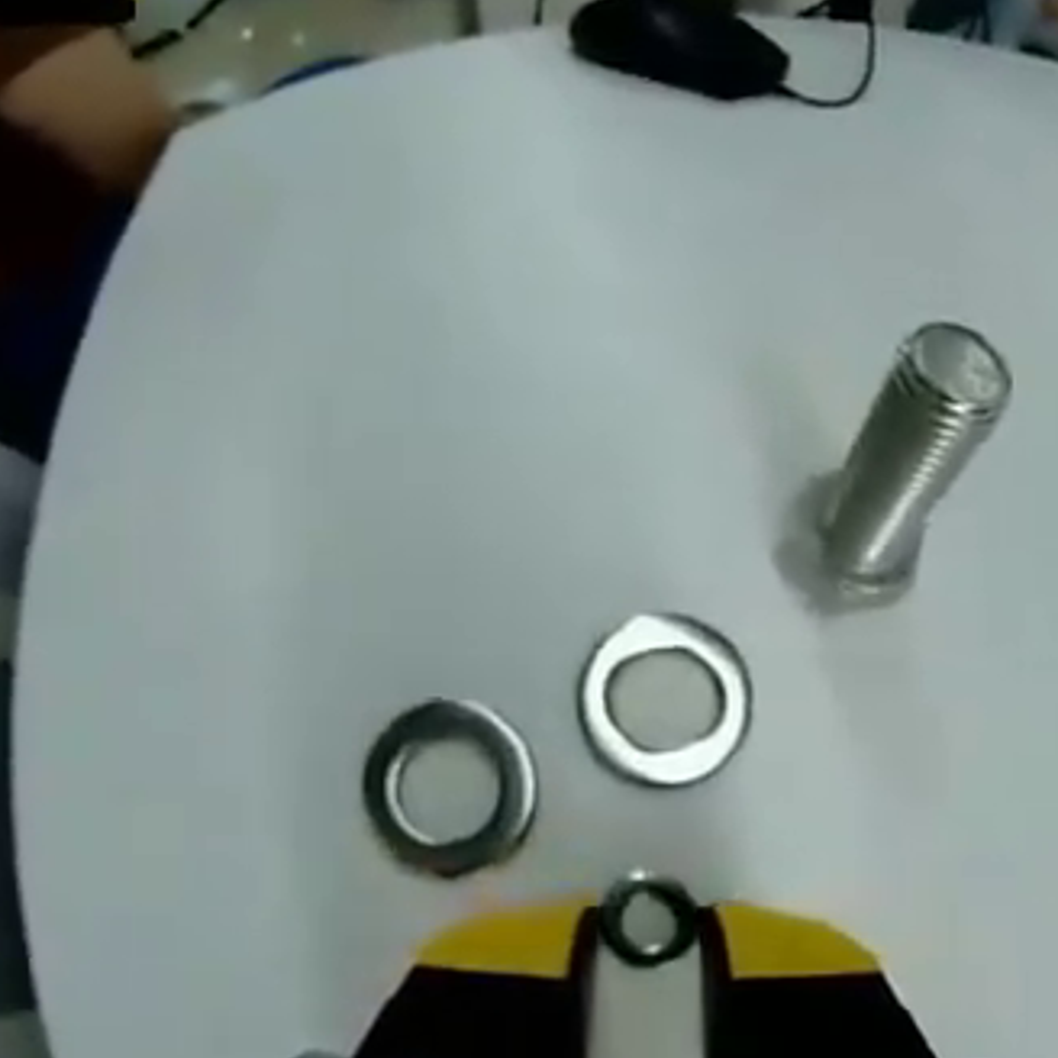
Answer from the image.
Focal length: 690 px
Q: To move the small washer at <427, 724> onto the spot where the shiny steel washer at <656, 630> is, which way and how far in camera left/right, up/down and forward/back? Answer in cm. Positive means left and up and forward.
A: -4.8, 1.9, 0.8
Q: Is the shiny steel washer at <656, 630> wider than 7 cm in width? Write 1 for yes and 0 for no.
A: 0
